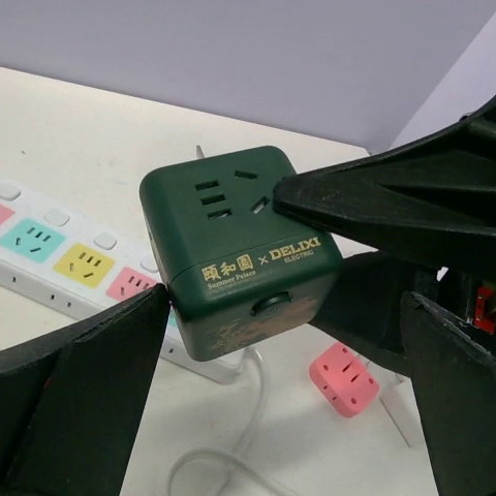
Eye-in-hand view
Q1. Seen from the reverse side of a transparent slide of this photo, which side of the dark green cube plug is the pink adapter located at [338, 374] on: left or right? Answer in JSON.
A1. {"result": "left"}

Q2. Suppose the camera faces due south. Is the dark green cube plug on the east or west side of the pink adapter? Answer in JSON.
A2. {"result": "east"}

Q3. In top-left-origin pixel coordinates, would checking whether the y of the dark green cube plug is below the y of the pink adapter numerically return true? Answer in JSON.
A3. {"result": "yes"}

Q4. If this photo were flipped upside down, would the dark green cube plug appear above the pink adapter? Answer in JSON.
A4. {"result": "no"}

